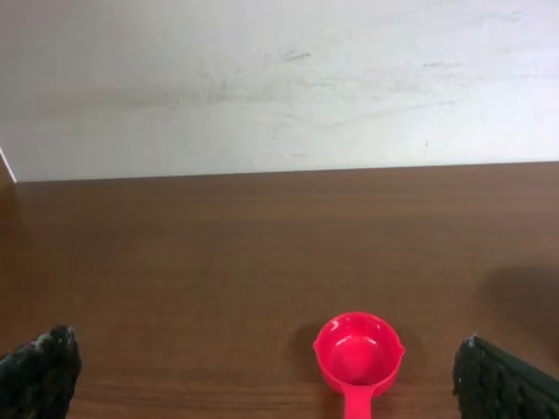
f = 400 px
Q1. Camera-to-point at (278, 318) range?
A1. 350 millimeters

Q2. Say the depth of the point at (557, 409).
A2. 63 millimeters

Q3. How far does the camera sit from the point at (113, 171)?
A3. 671 millimeters

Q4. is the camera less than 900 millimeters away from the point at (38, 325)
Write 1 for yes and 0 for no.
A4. 1

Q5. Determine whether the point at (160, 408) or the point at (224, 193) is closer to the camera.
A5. the point at (160, 408)

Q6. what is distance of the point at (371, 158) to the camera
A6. 614 millimeters

